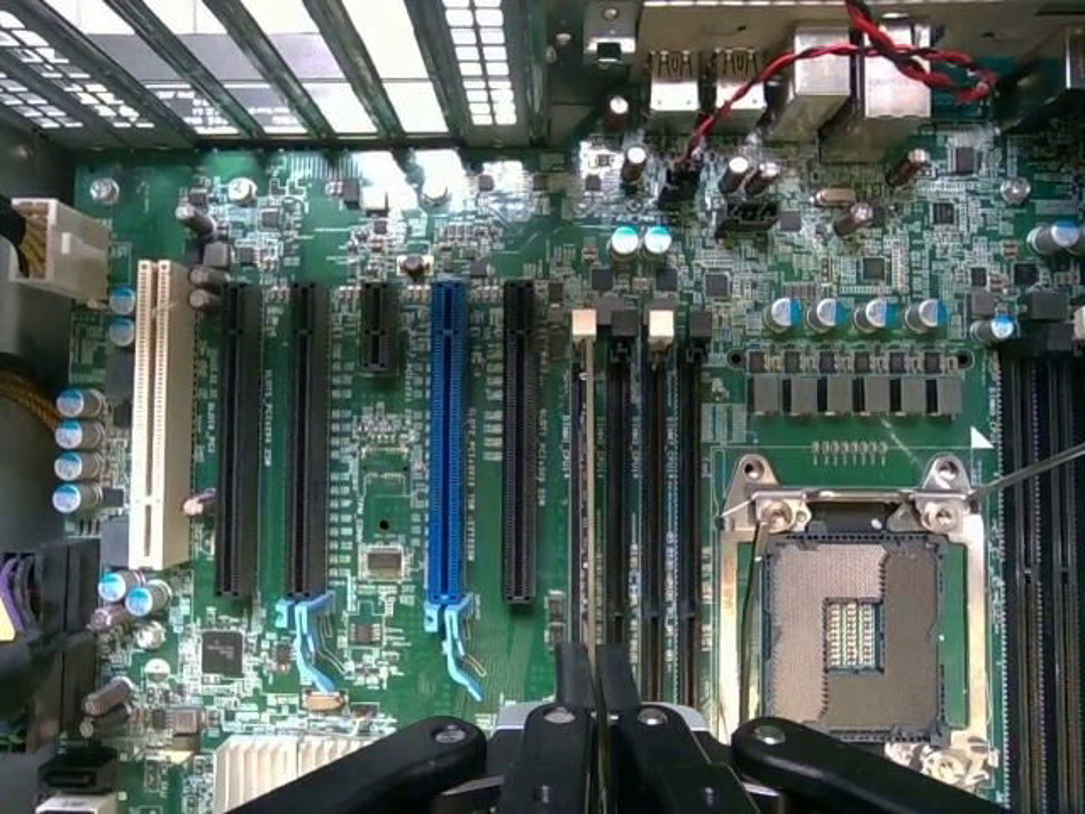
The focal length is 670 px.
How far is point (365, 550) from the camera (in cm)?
19.4
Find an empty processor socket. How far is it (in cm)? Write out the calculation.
Position in the image: (851, 631)
Edge pixels: (770, 636), (934, 636)
Size in the image = 934 - 770 = 164 px
Real size ≈ 4.7 cm
Distance = focal length × real size / size in the image = 670 × 4.7 / 164 = 19.2 cm
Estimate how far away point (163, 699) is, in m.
0.193
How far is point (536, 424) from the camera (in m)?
0.193
